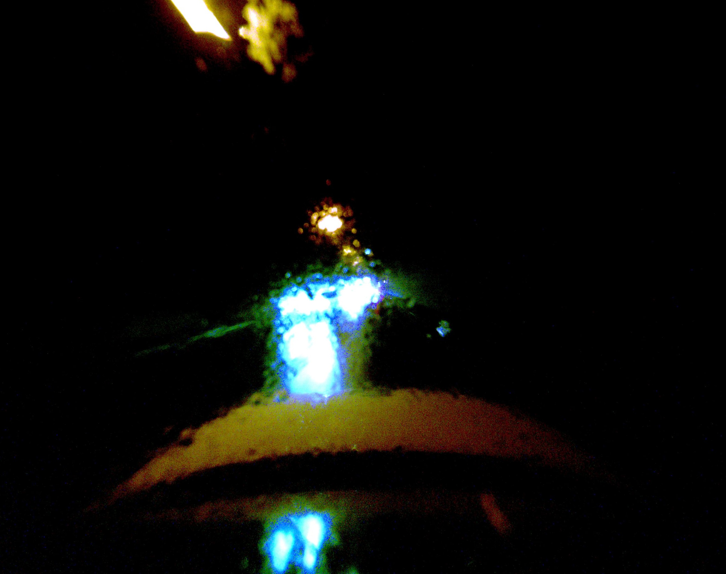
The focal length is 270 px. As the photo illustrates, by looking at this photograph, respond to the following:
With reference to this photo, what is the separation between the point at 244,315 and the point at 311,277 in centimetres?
396

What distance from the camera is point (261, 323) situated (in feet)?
40.8

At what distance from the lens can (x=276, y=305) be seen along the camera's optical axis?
19033 millimetres

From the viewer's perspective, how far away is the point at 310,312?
1511cm

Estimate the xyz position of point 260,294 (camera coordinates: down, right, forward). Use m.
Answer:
(0.53, -6.50, 16.50)

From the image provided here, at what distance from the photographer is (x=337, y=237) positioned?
61.9 feet

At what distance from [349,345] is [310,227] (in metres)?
10.1

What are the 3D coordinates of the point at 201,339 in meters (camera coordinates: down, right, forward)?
(1.63, -5.03, 8.23)

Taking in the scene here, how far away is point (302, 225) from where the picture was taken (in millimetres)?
14862

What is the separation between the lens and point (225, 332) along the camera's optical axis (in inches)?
369

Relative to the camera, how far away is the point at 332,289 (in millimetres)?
15399

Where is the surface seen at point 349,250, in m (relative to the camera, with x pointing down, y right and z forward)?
(-3.12, -1.68, 24.70)

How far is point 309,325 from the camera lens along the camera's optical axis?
1508cm

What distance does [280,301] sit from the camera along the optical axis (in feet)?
63.7
